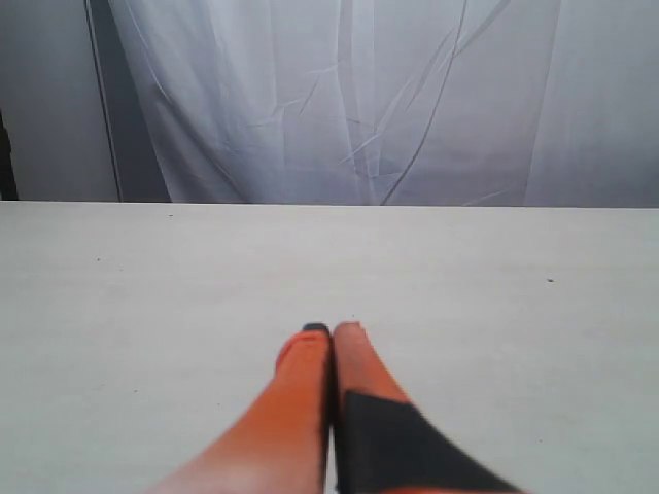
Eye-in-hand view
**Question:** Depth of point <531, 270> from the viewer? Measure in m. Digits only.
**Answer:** 0.569

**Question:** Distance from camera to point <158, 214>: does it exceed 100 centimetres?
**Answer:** no

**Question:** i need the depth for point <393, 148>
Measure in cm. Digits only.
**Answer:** 82.9

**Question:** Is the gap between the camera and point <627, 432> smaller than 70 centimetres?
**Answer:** yes

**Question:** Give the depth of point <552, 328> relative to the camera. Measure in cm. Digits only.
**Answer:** 47.0

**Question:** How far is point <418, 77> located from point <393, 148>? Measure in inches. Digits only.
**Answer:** 4.6

